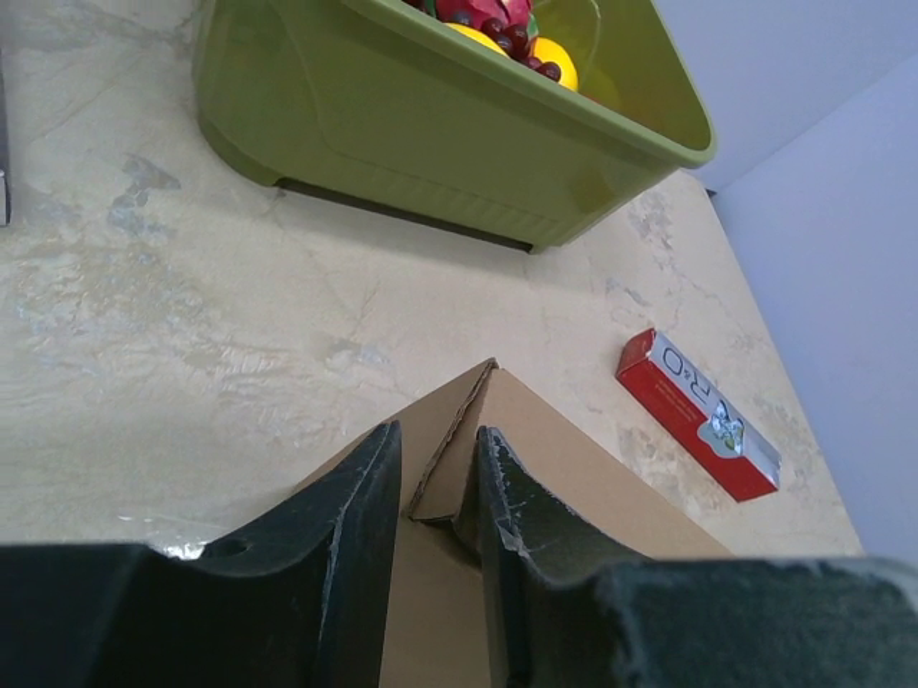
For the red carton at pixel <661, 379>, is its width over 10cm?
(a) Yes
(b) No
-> (b)
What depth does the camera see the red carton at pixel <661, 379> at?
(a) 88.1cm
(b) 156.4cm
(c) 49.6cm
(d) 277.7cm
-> (c)
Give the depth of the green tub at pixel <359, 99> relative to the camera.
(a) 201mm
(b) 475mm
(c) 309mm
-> (c)
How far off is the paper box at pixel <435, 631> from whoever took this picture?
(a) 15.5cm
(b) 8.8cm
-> (a)
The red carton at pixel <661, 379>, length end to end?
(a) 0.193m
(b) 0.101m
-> (a)
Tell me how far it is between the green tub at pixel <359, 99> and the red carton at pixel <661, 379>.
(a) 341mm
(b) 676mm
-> (a)
